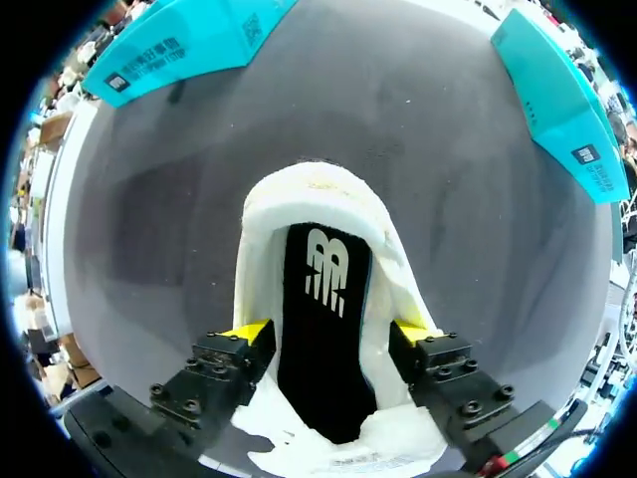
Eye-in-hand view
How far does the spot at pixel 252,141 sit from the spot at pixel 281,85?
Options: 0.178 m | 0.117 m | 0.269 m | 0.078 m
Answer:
0.078 m
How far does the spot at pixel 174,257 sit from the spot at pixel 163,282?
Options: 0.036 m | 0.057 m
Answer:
0.036 m
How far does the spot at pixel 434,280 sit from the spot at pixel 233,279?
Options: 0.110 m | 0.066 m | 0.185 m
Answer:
0.185 m
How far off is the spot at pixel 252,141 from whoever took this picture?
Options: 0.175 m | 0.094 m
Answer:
0.175 m
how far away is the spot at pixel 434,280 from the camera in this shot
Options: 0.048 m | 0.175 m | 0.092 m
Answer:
0.175 m
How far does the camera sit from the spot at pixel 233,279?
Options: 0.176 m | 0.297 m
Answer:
0.176 m
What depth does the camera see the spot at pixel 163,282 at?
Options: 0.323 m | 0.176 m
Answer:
0.176 m
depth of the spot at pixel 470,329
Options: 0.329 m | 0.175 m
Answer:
0.175 m
